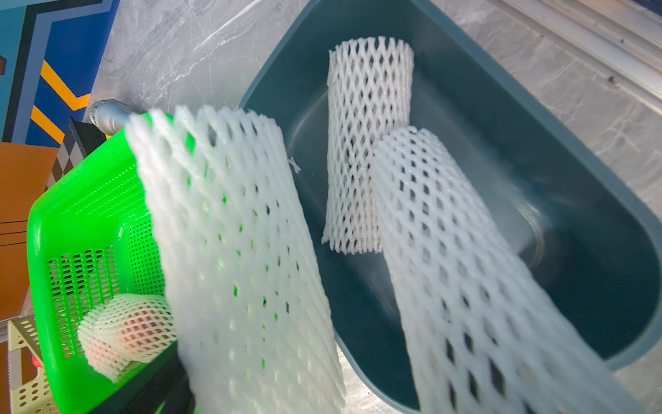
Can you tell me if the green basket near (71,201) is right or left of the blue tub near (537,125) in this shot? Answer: left
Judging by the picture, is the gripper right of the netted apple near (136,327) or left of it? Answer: right
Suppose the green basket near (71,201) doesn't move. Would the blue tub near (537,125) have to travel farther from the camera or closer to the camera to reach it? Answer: farther
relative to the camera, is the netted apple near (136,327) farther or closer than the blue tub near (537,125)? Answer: farther
